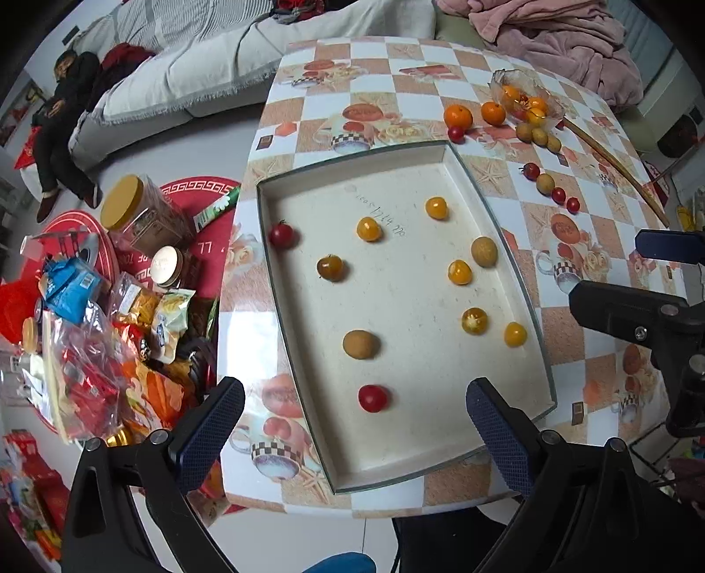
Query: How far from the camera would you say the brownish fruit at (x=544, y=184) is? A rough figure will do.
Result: Somewhere near 10 inches.
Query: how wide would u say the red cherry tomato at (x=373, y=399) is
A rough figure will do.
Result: Close to 1 inch.
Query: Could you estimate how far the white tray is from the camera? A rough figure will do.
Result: 9 inches from the camera.
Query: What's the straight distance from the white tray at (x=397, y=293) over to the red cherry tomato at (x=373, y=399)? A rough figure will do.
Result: ~4 inches
